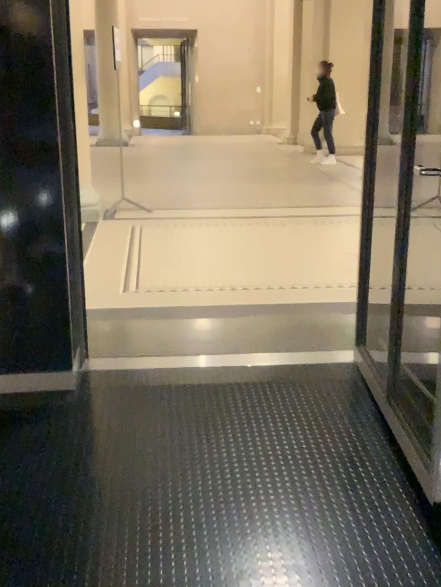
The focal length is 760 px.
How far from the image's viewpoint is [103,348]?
3.90 metres

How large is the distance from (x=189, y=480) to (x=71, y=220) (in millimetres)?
1397

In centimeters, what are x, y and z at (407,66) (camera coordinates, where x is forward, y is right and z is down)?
(267, 65, -79)

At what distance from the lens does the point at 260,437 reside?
2.98 m

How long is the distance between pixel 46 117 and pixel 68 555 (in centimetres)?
179

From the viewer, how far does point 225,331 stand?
419 cm

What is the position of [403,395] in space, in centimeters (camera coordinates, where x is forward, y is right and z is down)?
(290, 70, 39)

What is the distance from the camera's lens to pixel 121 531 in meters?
2.41

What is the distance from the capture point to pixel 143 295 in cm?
470

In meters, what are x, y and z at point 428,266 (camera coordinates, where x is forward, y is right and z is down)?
(2.82, 0.77, -0.10)

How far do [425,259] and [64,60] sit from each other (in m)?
1.75

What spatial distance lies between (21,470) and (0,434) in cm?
31

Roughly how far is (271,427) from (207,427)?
0.26 m

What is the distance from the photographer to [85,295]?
4648mm

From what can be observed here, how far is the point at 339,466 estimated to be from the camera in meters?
2.77

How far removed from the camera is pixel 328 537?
2.38 meters

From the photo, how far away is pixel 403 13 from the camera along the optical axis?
2616mm
